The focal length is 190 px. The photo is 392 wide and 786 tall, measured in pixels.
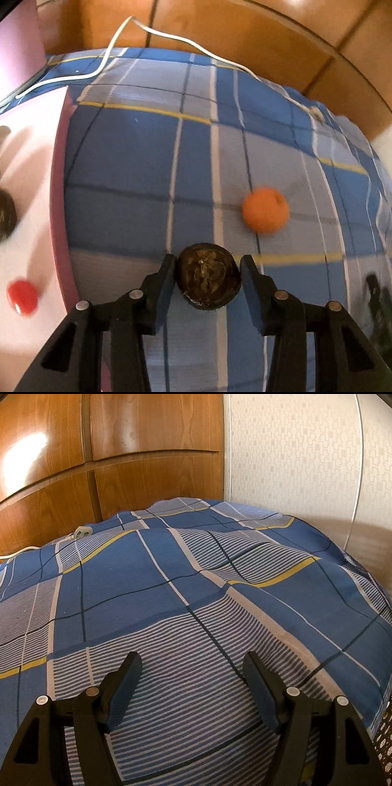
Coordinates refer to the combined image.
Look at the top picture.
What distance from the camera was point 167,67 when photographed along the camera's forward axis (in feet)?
0.82

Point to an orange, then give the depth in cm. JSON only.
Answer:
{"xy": [265, 210], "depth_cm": 13.5}

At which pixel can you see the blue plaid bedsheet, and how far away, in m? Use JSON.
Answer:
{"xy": [137, 157], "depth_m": 0.161}

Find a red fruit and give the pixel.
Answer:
(23,297)

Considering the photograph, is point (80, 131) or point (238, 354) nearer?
point (238, 354)

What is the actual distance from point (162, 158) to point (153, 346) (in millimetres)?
154

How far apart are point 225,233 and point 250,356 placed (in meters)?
0.11

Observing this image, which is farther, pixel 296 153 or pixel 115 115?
pixel 296 153

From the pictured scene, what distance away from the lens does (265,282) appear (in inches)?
3.12

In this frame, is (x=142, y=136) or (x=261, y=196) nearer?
(x=261, y=196)

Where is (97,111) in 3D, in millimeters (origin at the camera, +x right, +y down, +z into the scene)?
(-112, -97, 173)

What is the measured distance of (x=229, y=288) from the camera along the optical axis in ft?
0.31

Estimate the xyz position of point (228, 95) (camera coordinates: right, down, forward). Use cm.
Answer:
(4.6, -15.1, 24.7)

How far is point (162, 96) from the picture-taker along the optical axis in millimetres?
210

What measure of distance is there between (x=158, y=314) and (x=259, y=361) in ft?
0.36

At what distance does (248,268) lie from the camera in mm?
91

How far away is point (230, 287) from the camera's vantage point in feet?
0.31

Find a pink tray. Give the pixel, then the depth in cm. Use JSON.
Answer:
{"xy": [58, 187], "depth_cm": 11.1}

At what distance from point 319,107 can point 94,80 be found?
1.591 feet

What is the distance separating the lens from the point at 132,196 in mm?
143

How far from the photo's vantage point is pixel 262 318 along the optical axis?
0.192 ft
